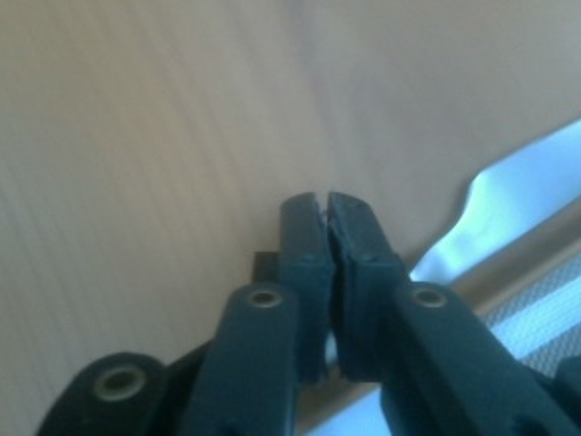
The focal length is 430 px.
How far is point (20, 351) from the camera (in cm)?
11.4
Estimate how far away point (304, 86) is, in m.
0.131
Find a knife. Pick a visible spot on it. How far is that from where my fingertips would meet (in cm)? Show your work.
Where the fingertips would meet: pixel (316, 223), depth ≈ 11.2 cm
Knife: pixel (526, 187), depth ≈ 13.2 cm
Forward = object depth - fingertip depth = 13.2 - 11.2 = 2.0 cm
Right of the fingertips ≈ 6.6 cm
Down from the fingertips ≈ -1.0 cm
Straight-line distance = sqrt(forward^2 + right^2 + down^2) = sqrt(2.0^2 + 6.6^2 + (-1.0)^2) = 7.0 cm
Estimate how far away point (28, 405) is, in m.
0.113
